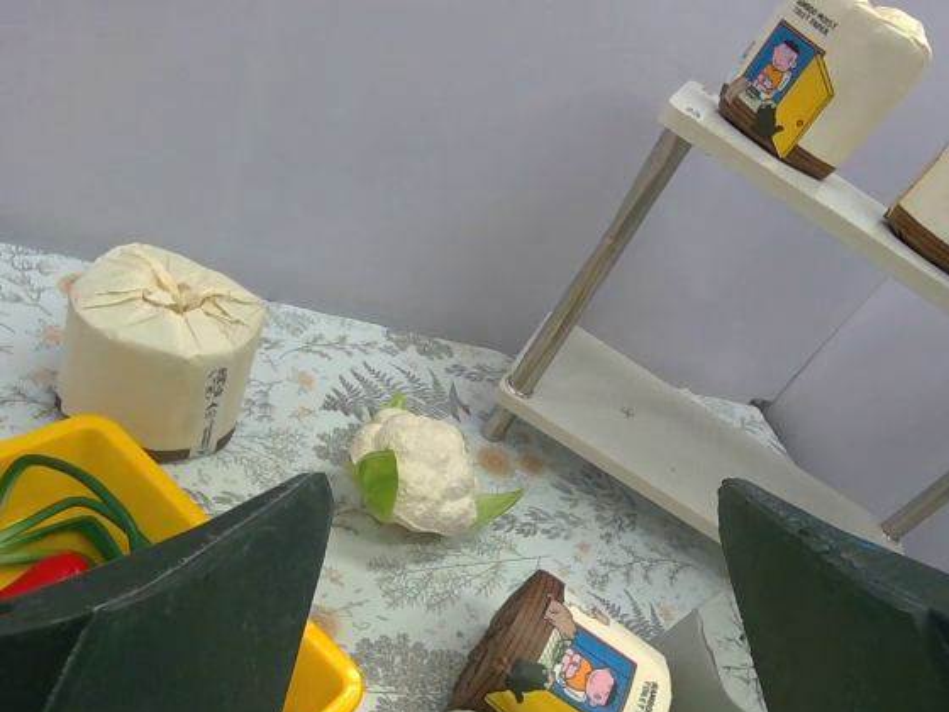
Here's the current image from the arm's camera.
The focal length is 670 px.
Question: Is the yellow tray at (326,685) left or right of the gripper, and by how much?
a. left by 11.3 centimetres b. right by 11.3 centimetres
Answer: a

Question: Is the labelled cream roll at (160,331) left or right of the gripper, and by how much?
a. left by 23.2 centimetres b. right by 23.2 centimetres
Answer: a

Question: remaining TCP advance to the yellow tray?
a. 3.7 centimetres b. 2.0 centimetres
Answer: a

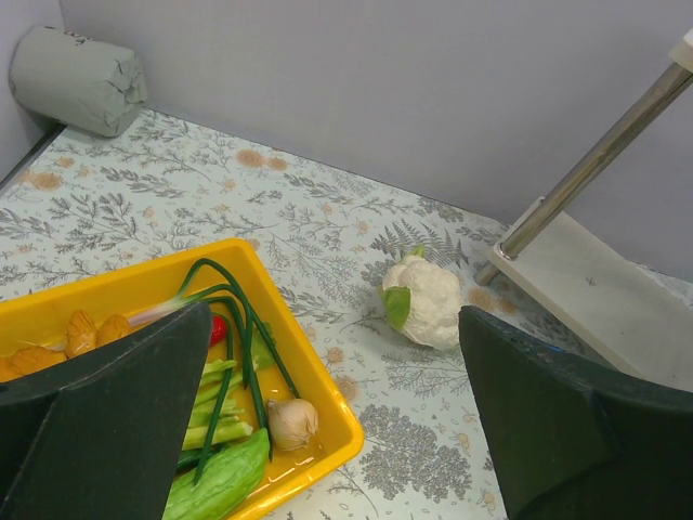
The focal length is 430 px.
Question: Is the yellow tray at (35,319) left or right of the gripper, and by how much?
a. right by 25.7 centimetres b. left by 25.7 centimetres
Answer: b

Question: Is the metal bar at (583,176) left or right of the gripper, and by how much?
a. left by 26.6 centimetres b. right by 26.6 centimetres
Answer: b

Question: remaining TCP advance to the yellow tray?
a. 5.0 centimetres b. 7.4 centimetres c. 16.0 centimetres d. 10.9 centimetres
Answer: d

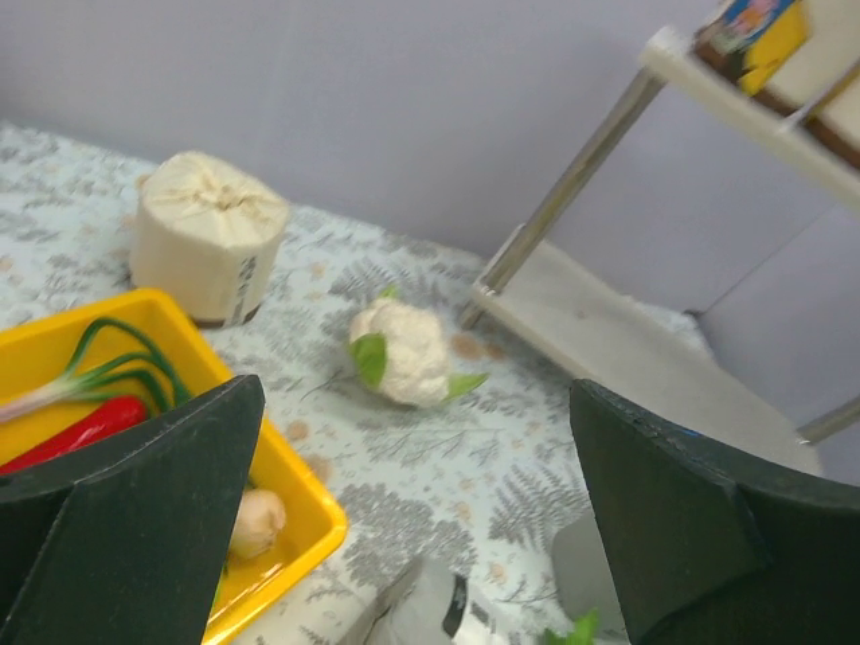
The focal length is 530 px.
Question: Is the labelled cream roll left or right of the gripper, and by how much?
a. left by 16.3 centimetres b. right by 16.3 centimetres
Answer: a

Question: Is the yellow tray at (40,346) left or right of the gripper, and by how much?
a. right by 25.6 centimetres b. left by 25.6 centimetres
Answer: b

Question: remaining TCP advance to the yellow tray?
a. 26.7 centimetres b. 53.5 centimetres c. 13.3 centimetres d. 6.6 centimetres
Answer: c

